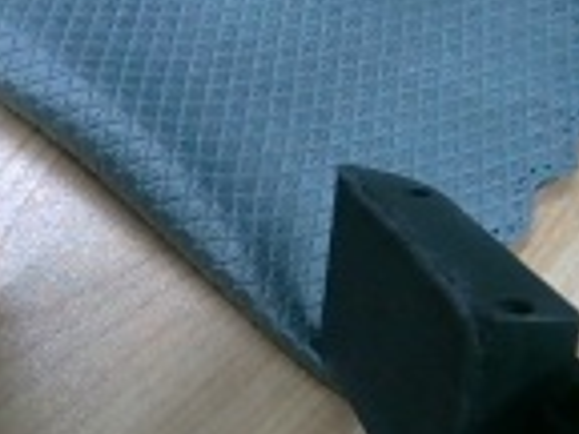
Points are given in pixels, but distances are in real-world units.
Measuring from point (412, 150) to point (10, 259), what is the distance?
54 millimetres

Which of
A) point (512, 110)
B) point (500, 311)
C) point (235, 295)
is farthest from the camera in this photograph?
point (512, 110)

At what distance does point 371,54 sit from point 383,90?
0.033 feet

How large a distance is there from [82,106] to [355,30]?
0.046 metres

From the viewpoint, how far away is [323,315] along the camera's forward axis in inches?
4.25

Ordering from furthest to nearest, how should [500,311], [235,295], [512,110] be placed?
[512,110] → [235,295] → [500,311]

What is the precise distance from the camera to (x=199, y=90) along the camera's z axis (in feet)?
0.419

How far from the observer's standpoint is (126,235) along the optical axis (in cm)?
11.5

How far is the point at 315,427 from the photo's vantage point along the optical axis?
10.9 cm

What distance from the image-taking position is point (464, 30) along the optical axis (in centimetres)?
14.4

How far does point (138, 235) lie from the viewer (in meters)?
0.115

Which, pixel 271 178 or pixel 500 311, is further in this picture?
pixel 271 178

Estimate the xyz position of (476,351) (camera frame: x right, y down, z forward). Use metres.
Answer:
(0.013, 0.010, 0.069)

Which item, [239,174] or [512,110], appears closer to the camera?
[239,174]

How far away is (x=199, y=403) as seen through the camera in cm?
10.7

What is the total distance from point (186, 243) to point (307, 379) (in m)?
0.023

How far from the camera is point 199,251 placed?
11.4cm

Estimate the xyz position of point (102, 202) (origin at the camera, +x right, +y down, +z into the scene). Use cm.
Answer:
(-2.5, -0.2, 11.7)

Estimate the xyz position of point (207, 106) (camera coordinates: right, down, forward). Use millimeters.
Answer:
(-12, -16, 126)

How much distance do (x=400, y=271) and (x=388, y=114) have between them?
0.046 m

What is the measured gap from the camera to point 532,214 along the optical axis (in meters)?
0.129
